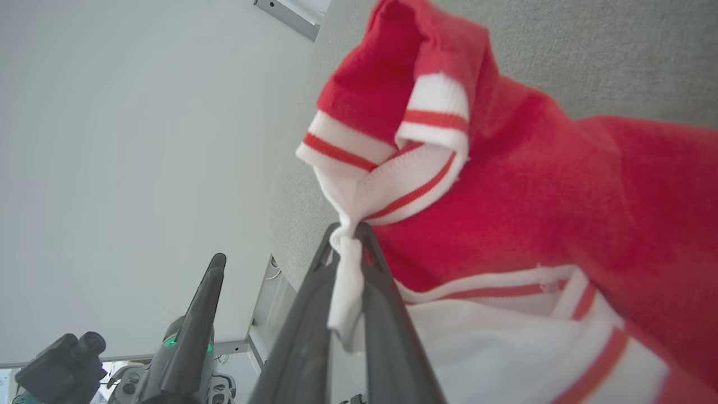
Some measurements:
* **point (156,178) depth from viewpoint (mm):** 585
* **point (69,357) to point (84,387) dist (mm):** 27
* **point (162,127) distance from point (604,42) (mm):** 690
